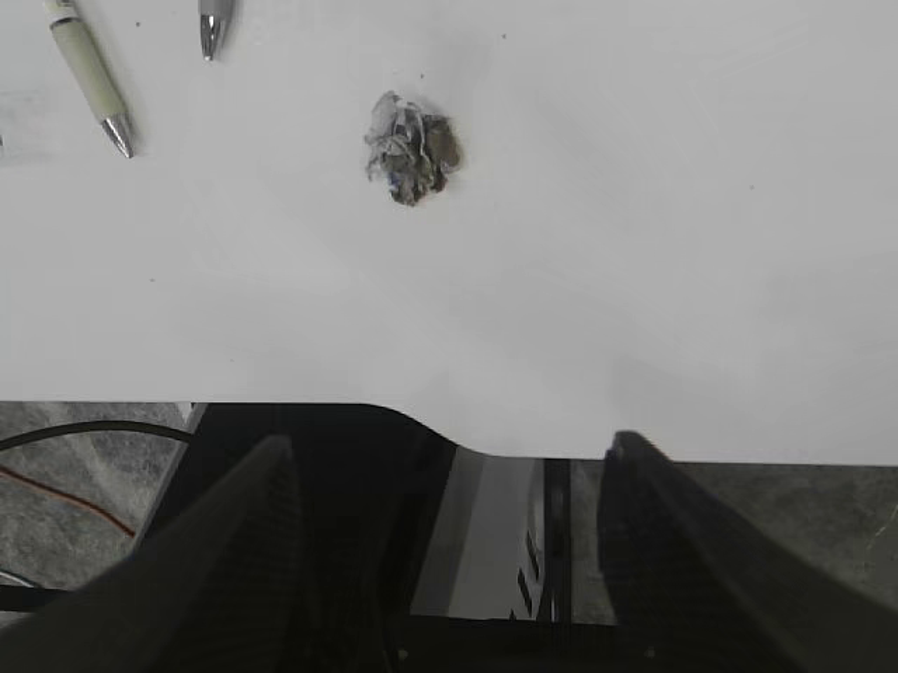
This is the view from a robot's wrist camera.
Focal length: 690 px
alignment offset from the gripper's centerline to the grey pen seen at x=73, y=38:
Left 5.5 in and up 2.3 in
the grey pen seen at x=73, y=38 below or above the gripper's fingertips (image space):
Above
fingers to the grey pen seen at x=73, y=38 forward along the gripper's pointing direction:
7.6 in
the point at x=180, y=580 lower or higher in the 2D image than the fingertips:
Lower
